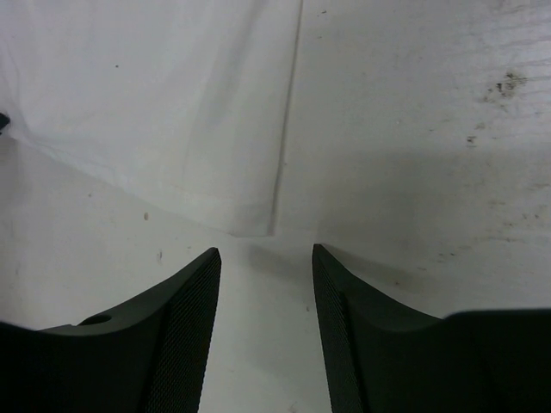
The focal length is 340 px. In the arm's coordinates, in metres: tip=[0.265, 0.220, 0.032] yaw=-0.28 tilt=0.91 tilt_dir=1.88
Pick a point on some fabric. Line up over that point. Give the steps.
Fabric: pixel (159, 98)
Where the gripper would land: (284, 246)
Gap right in the picture: about -0.082 m
Gap up in the picture: about 0.076 m
Picture right, in the arm's axes = (cos(yaw), sin(yaw)) = (cos(-0.28), sin(-0.28)) = (0.961, -0.276)
Picture up, in the arm's axes = (-sin(yaw), cos(yaw)) = (0.276, 0.961)
Move = gap right * picture right + gap up * picture up = -0.082 * (0.961, -0.276) + 0.076 * (0.276, 0.961) = (-0.058, 0.096) m
Goal = tip + move = (0.265, 0.220) + (-0.058, 0.096) = (0.207, 0.316) m
Length of the move = sqrt((-0.058)^2 + 0.096^2) = 0.112 m
Lined up before the move (within 0.02 m)? 0.112 >= 0.02, so no
